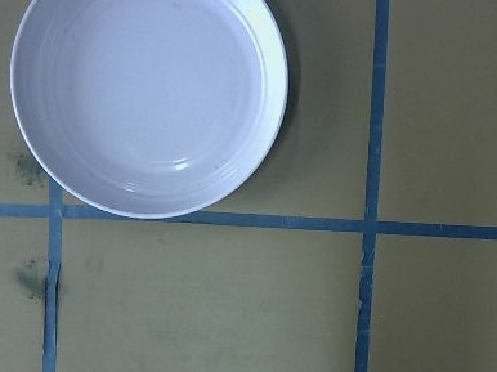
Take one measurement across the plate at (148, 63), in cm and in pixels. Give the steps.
Actual size ≈ 19.8 cm
Edges: (10, 77), (286, 77)
Size in pixels = 286 - 10 = 276 px
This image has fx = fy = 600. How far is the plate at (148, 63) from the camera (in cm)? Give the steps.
Distance = focal length * actual size / size in pixels = 600 * 19.8 / 276 = 43.0 cm
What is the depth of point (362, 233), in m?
0.454
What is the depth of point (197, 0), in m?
0.442
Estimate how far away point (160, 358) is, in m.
0.459
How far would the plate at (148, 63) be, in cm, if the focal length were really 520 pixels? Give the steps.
Distance = focal length * actual size / size in pixels = 520 * 19.8 / 276 = 37.3 cm
